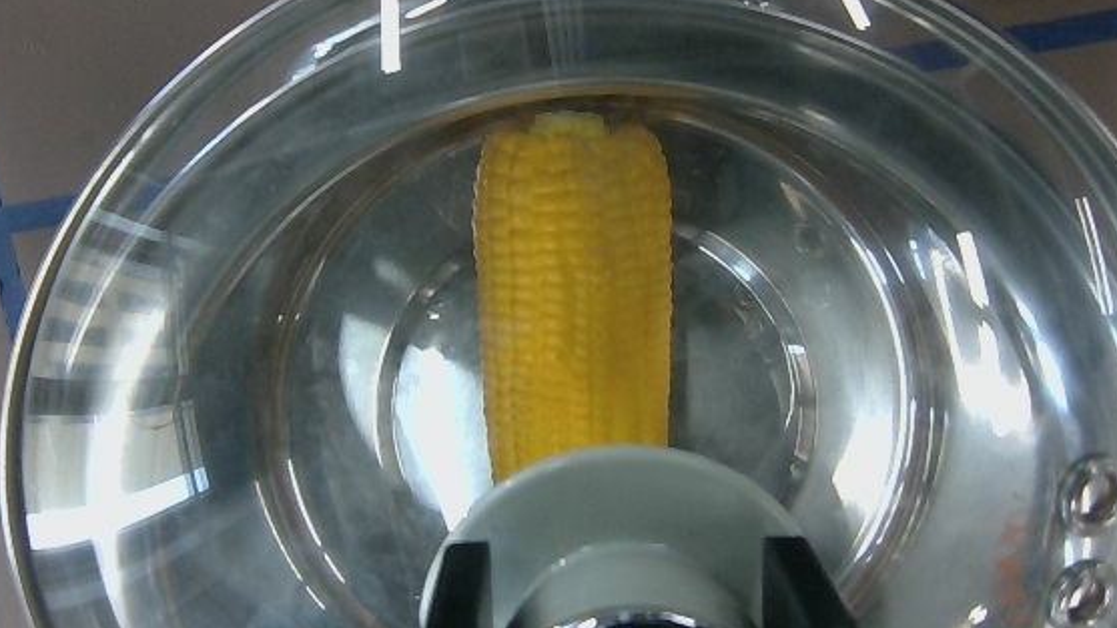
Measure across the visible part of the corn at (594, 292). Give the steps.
True size ≈ 4.9 cm
Edges: (480, 299), (670, 288)
Apparent size = sqrt((670 - 480)^2 + (299 - 288)^2) = 190 px
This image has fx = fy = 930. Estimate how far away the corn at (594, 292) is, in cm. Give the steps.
Distance = focal length * true size / apparent size = 930 * 4.9 / 190 = 24.0 cm
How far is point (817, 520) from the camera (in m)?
0.286
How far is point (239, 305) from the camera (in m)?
0.219
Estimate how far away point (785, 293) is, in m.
0.280
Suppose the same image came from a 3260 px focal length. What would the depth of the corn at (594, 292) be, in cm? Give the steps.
Distance = focal length * true size / apparent size = 3260 * 4.9 / 190 = 84.1 cm
